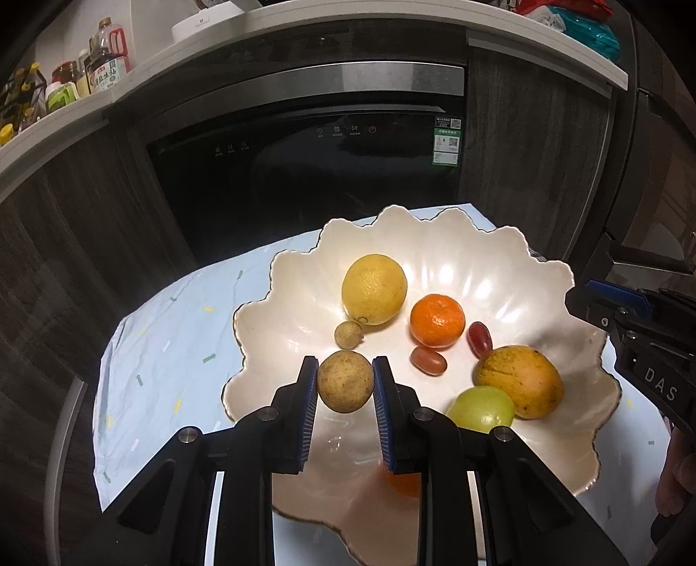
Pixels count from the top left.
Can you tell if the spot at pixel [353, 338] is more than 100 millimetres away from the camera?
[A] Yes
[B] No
[A] Yes
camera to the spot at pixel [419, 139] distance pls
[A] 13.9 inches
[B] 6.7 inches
[A] 13.9 inches
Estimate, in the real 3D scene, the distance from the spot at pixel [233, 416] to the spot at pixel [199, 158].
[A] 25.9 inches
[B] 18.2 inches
[B] 18.2 inches
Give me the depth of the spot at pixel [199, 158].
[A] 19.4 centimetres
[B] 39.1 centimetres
[B] 39.1 centimetres
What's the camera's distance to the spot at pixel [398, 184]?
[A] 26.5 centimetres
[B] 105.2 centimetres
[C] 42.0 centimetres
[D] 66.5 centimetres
[C] 42.0 centimetres
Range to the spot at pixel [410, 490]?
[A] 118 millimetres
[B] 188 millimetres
[A] 118 millimetres
